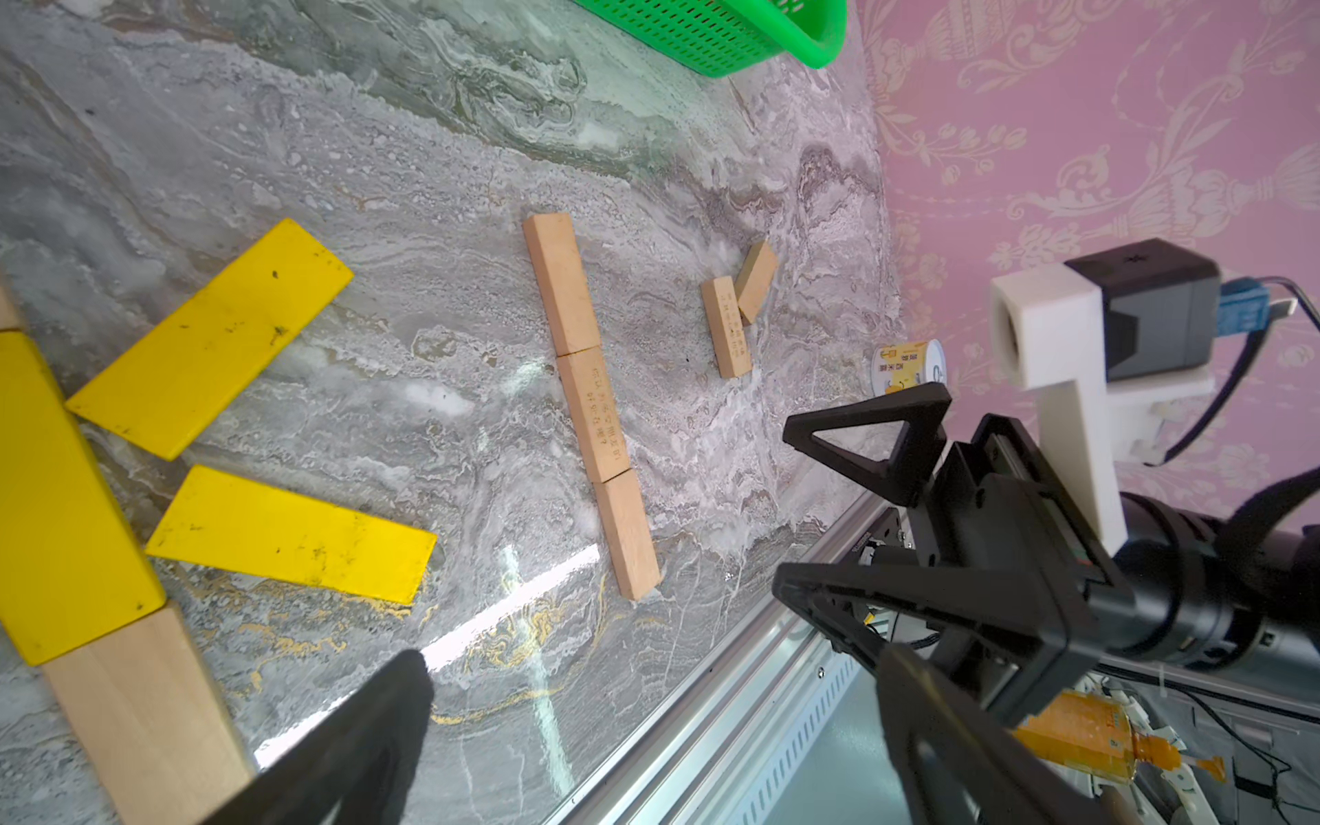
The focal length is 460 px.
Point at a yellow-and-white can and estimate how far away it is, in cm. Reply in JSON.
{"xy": [905, 365], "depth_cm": 55.2}
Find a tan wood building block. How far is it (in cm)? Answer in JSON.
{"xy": [552, 242], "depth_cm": 26.5}
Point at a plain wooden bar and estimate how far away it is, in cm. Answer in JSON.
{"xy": [717, 290], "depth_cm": 36.2}
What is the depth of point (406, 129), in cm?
22.8
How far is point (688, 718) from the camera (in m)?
0.338
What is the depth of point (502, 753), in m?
0.244
